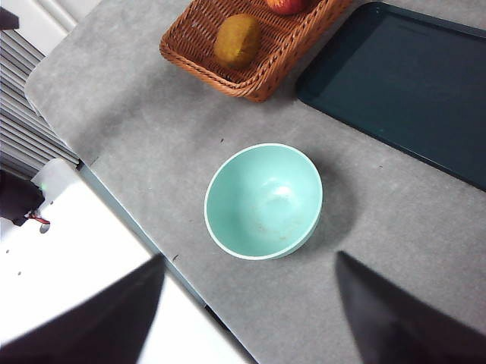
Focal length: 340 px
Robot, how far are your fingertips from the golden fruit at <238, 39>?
~37.5 cm.
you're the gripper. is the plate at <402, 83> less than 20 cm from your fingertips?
No.
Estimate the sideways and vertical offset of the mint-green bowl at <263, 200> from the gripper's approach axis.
1.6 cm right / 8.6 cm down.
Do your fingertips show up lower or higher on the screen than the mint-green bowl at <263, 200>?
Lower.
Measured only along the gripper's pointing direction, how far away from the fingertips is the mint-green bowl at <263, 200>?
~24.3 cm.
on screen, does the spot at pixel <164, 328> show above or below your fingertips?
Below.
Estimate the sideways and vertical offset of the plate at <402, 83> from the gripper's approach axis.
16.9 cm right / 3.5 cm up.
